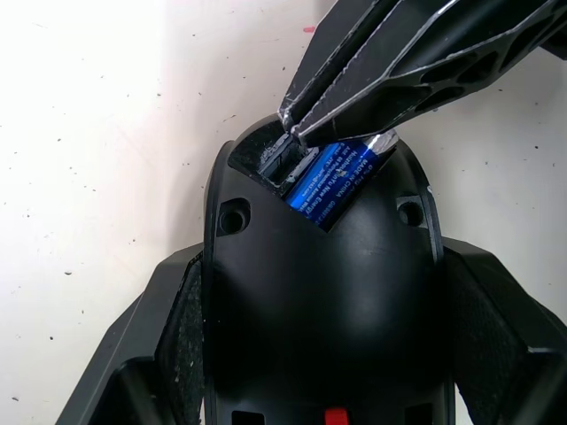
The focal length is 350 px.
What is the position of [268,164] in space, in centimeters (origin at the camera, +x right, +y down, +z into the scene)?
(-0.4, -1.2, 8.2)

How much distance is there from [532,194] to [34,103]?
0.16 metres

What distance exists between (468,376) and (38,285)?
116 mm

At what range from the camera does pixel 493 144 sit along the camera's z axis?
109mm

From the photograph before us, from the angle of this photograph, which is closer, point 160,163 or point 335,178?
point 335,178

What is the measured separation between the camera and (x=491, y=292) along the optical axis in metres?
0.07

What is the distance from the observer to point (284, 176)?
0.268 feet

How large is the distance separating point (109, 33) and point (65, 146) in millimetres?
44

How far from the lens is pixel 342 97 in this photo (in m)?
0.07

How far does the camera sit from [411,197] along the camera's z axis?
0.08 metres

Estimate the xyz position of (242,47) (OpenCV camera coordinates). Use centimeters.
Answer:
(-1.4, -5.7, 11.7)

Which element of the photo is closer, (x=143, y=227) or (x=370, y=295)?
(x=370, y=295)

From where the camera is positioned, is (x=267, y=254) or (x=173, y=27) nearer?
(x=267, y=254)

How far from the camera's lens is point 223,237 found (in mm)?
81

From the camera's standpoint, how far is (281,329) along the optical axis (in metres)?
0.08

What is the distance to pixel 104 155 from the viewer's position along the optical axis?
11.0 centimetres

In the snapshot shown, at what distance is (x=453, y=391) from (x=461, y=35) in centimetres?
7.5

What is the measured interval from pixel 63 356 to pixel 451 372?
10.2cm

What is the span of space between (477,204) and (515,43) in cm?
5.3

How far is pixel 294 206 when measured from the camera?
81mm

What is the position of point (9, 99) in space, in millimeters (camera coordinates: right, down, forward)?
(-93, -40, 116)
